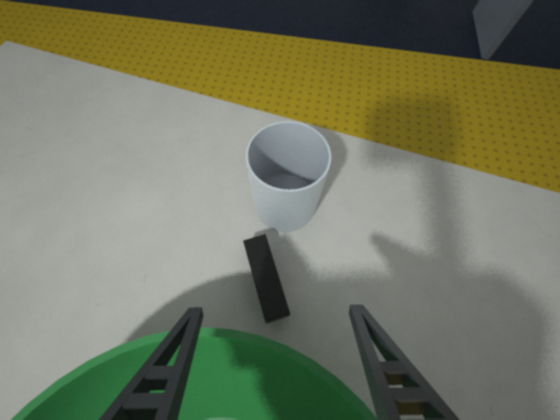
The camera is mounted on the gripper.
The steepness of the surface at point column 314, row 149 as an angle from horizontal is 90 degrees.
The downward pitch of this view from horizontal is 65 degrees.
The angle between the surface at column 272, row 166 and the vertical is 1 degree.
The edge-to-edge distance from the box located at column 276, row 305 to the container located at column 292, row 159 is 1 centimetre.
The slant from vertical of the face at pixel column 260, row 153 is 0 degrees.
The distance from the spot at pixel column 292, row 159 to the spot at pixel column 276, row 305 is 10 centimetres.
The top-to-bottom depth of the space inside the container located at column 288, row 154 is 6 centimetres.
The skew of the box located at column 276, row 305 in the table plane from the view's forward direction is 19 degrees.
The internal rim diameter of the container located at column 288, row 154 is 5 centimetres.
